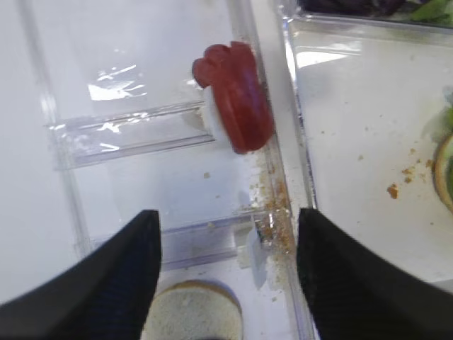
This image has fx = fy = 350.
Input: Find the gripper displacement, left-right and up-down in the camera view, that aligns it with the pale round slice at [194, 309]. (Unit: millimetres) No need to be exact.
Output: 27 left, 152 down
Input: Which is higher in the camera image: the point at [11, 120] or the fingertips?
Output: the point at [11, 120]
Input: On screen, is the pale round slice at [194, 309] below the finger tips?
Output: yes
